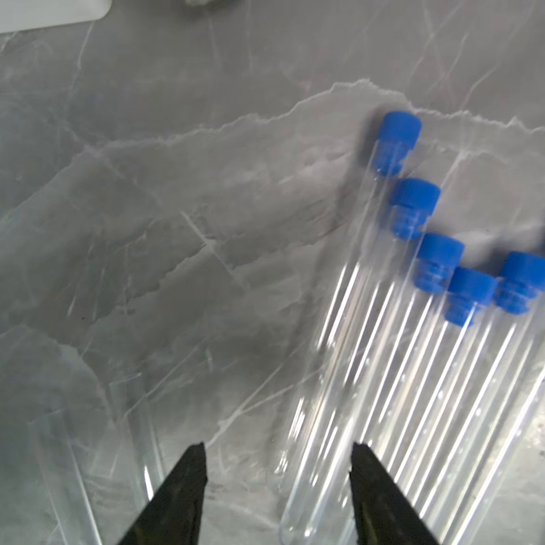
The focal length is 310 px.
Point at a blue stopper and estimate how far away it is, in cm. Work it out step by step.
Position in the image: (439, 252)
Endpoints: (425, 290), (446, 236)
Span in pixels = √((446 - 425)² + (290 - 236)²) = 58 px
Actual span ≈ 2.1 cm
Depth = focal length · actual span / span in pixels = 310 · 2.1 / 58 = 11.2 cm
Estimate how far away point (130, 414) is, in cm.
16.5
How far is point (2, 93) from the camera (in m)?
0.177
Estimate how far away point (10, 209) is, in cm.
17.9
